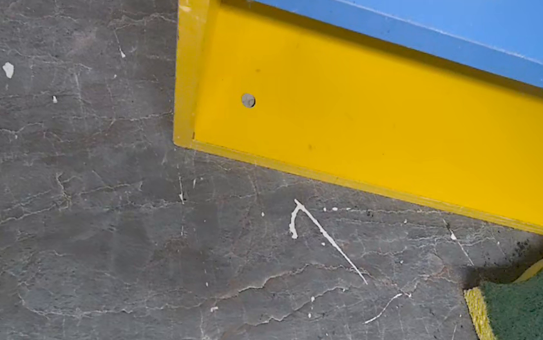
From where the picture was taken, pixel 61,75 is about 286 mm away.
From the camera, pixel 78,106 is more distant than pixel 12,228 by 38 mm.
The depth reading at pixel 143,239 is 258 mm.
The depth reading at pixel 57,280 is 239 mm.
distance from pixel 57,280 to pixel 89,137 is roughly 86 mm
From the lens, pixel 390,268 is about 289 mm away.
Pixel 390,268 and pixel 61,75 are 248 mm apart.
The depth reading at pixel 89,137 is 275 mm.
